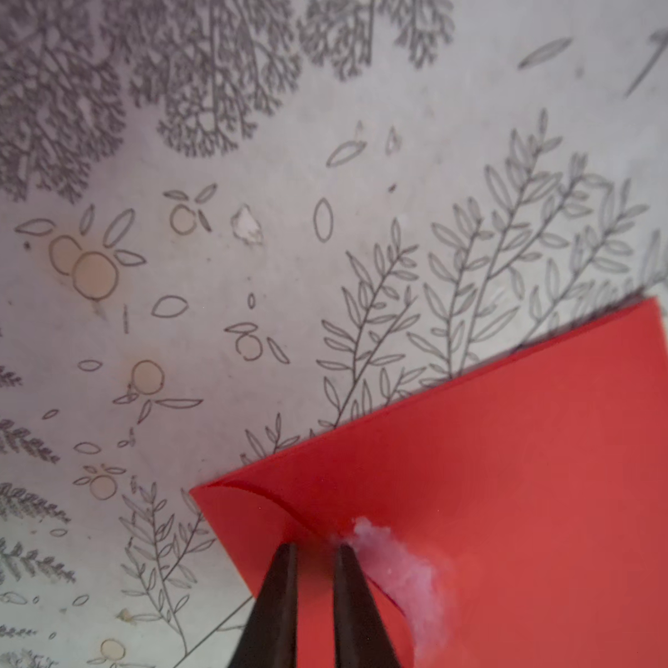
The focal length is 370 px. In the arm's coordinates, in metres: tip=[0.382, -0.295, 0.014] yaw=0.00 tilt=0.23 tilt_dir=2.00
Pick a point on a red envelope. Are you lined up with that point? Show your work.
Red envelope: pixel (528, 474)
Where the gripper would land: (324, 558)
Offset right in the image ≈ 0.045 m
Offset up in the image ≈ 0.027 m
Image right, in the arm's axes = (cos(yaw), sin(yaw)) = (cos(0.00), sin(0.00)) = (1.000, 0.000)
Image up, in the arm's axes = (-sin(yaw), cos(yaw)) = (0.000, 1.000)
Move = offset right · image right + offset up · image up = 0.045 · (1.000, 0.000) + 0.027 · (0.000, 1.000) = (0.045, 0.027) m
Goal = tip + move = (0.382, -0.295) + (0.045, 0.027) = (0.427, -0.268) m
Distance to move = √(0.045² + 0.027²) = 0.052 m
Lined up (within 0.02 m)? 0.052 ≥ 0.02, so no
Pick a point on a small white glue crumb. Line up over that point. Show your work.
Small white glue crumb: pixel (402, 574)
Where the gripper would land: (324, 558)
Offset right in the image ≈ 0.019 m
Offset up in the image ≈ 0.000 m
Image right, in the arm's axes = (cos(yaw), sin(yaw)) = (cos(0.00), sin(0.00)) = (1.000, 0.000)
Image up, in the arm's axes = (-sin(yaw), cos(yaw)) = (0.000, 1.000)
Move = offset right · image right + offset up · image up = 0.019 · (1.000, 0.000) + 0.000 · (0.000, 1.000) = (0.019, 0.000) m
Goal = tip + move = (0.382, -0.295) + (0.019, 0.000) = (0.401, -0.295) m
Distance to move = √(0.019² + 0.000²) = 0.019 m
Lined up already (within 0.02 m)? 0.019 < 0.02, so yes
